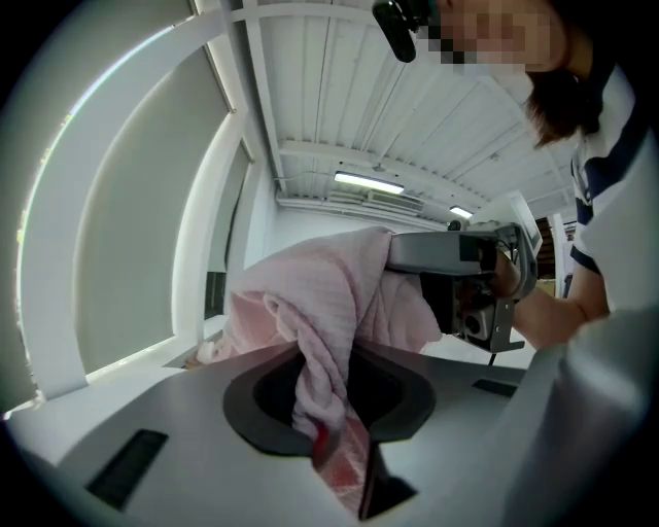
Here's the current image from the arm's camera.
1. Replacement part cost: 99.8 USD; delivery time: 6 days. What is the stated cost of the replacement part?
The stated cost of the replacement part is 99.8 USD.
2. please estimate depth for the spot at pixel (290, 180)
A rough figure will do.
The camera is 2.7 m from the spot at pixel (290, 180).
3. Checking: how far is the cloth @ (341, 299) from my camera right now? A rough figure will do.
Looks like 0.1 m.
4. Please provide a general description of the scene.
A gripping device holds a piece of pink fabric above a grey surface in a bright indoor space. A person stands on the right, and tall windows with shades line the left side. Lights are mounted on the ceiling overhead.
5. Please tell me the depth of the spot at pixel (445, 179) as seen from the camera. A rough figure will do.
Roughly 2.1 m from the viewpoint.
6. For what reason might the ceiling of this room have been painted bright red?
The ceiling is not red; it is white.
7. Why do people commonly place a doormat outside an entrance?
People place a doormat there so that dirt and moisture can be wiped from shoes before entering.
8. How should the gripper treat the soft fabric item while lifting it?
Grip firmly and lift slowly.
